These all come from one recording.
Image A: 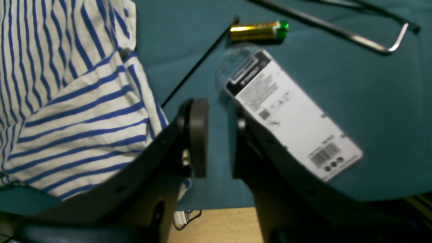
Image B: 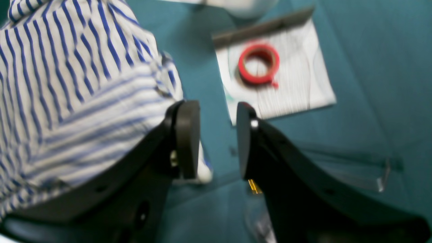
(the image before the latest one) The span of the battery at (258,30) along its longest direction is 5 cm.
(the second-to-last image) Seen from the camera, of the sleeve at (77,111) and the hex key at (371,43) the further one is the sleeve.
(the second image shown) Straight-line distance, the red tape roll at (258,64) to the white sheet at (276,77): 3 cm.
